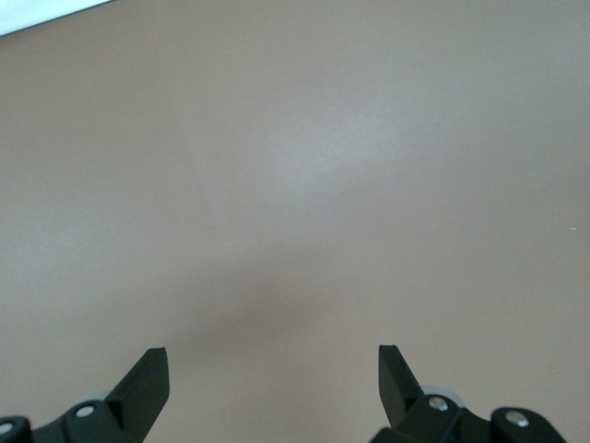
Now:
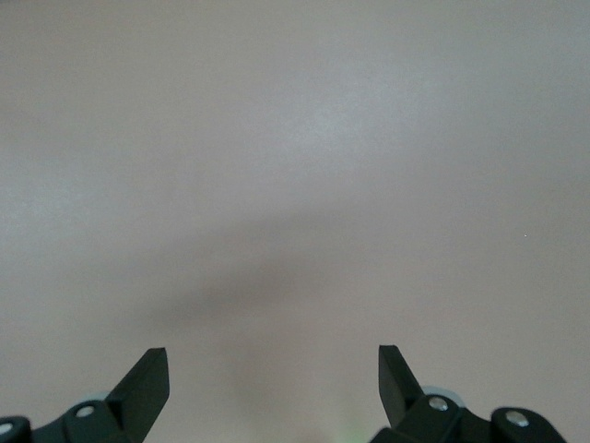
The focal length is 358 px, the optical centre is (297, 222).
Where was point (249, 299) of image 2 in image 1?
[292, 317]
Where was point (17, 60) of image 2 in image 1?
[44, 88]
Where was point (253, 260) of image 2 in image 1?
[294, 275]
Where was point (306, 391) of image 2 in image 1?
[359, 413]
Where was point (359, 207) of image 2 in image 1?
[400, 211]
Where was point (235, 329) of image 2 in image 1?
[279, 351]
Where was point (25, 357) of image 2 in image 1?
[55, 399]
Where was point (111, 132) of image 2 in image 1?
[140, 153]
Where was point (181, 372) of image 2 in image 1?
[223, 403]
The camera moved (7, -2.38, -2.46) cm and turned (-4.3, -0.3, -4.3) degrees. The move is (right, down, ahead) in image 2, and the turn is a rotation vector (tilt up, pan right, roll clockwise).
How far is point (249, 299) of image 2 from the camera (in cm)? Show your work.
Same point in image 1: (292, 317)
Lens distortion: small
With the camera's turn undone = (292, 317) rotated by (4.3, 0.3, 4.3) degrees = (288, 288)
Disparity in x = 288 - 249 = 39 px
Pixels from centre = 288 - 297 = -9 px
Depth = (focal length * move right - pixels from centre * move ahead) / disparity = (358 * 7 - (-9) * (-2.46)) / 39 = (2506 - 22.14) / 39 = 2483.86 / 39 = 63.7 cm
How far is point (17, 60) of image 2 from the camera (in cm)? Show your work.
Same point in image 1: (44, 88)
Lens distortion: small
With the camera's turn undone = (44, 88) rotated by (4.3, 0.3, 4.3) degrees = (50, 38)
Disparity in x = 50 - 17 = 33 px
Pixels from centre = 50 - 297 = -247 px
Depth = (focal length * move right - pixels from centre * move ahead) / disparity = (358 * 7 - (-247) * (-2.46)) / 33 = (2506 - 607.62) / 33 = 1898.38 / 33 = 57.5 cm
